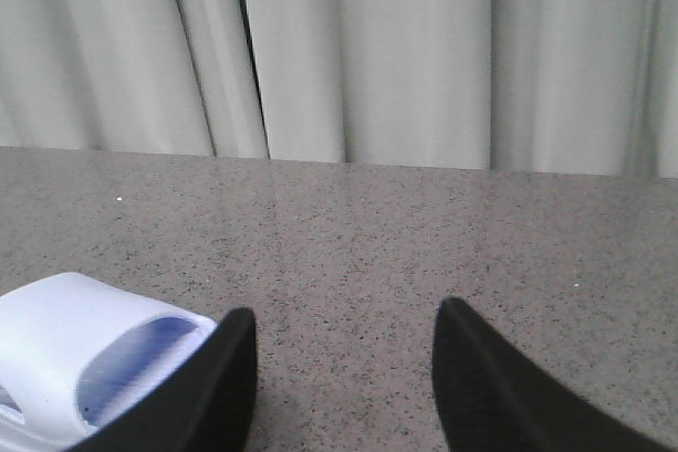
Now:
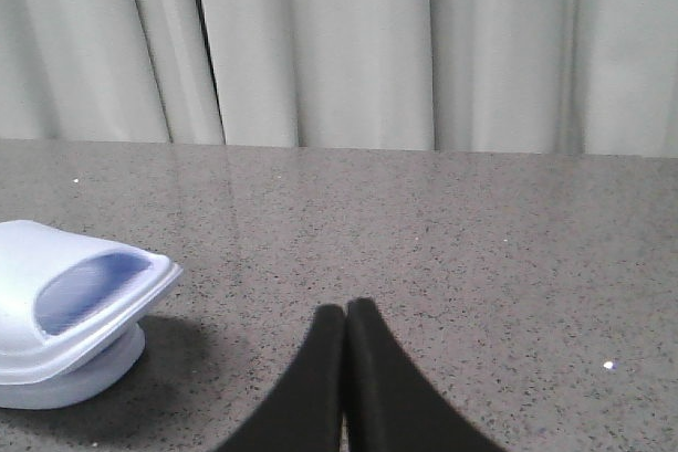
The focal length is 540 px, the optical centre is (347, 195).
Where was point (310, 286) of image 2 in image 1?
[362, 335]
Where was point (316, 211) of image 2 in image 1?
[366, 241]
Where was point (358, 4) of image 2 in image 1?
[413, 15]
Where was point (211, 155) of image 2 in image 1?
[255, 171]
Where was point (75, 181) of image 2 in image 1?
[119, 200]
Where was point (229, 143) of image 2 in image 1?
[273, 157]
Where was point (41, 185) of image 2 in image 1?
[85, 202]
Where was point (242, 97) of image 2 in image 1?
[288, 111]
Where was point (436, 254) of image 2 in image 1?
[499, 300]
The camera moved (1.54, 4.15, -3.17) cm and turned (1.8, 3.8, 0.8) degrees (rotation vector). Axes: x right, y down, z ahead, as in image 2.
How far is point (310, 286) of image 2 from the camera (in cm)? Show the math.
In image 1: (362, 335)
Lens distortion: small
With the camera's turn undone = (362, 335) rotated by (-1.8, -3.8, -0.8) degrees = (328, 353)
Shift in y = 353 - 286 = 67 px
Pixels from centre = 353 - 195 = 158 px
Depth = (focal length * move down - pixels from centre * move ahead) / shift = (540 * 4.15 - 158 * (-3.17)) / 67 = (2241 - (-500.86)) / 67 = 2741.86 / 67 = 40.9 cm
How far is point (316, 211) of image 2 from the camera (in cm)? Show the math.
In image 1: (366, 241)
Lens distortion: small
With the camera's turn undone = (366, 241) rotated by (-1.8, -3.8, -0.8) degrees = (331, 258)
Shift in y = 258 - 211 = 47 px
Pixels from centre = 258 - 195 = 63 px
Depth = (focal length * move down - pixels from centre * move ahead) / shift = (540 * 4.15 - 63 * (-3.17)) / 47 = (2241 - (-199.71)) / 47 = 2440.71 / 47 = 51.9 cm
